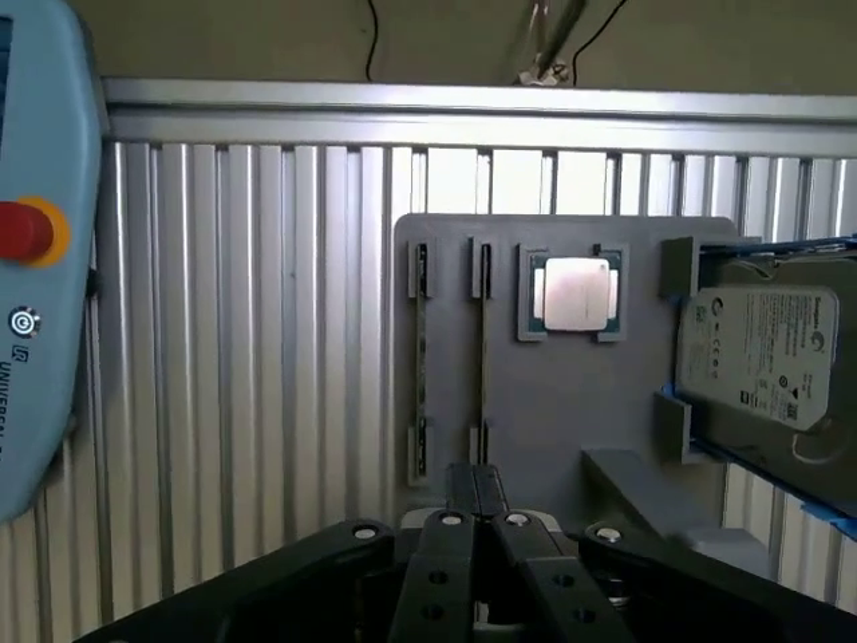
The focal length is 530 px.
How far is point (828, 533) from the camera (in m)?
0.344
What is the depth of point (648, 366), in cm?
32.4
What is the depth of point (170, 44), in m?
1.130
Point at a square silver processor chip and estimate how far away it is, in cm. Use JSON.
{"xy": [576, 298], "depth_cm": 30.7}
